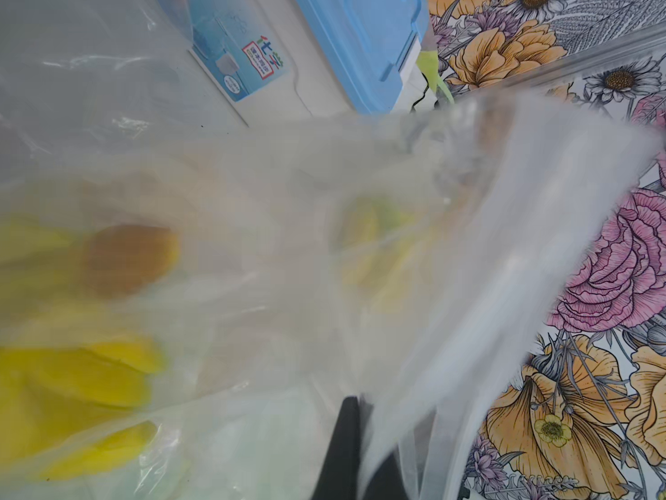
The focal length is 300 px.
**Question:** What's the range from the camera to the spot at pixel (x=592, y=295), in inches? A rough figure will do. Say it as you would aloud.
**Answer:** Twenty-four inches

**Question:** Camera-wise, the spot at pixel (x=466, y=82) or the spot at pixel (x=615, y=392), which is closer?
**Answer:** The spot at pixel (x=615, y=392)

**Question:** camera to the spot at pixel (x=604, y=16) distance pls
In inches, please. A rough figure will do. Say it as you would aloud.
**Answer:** Twenty-one inches

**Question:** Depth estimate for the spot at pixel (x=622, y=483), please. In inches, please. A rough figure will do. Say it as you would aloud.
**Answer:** Twenty-two inches

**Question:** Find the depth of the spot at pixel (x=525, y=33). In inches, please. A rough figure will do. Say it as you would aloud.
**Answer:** Twenty-three inches

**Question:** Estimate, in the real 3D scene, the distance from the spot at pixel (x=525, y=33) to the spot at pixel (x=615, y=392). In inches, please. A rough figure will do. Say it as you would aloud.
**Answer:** Twenty-eight inches

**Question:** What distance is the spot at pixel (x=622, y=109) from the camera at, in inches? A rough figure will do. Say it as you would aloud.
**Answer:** Twenty-three inches

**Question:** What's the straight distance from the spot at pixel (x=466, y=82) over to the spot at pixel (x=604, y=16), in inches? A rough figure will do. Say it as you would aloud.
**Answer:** Eleven inches

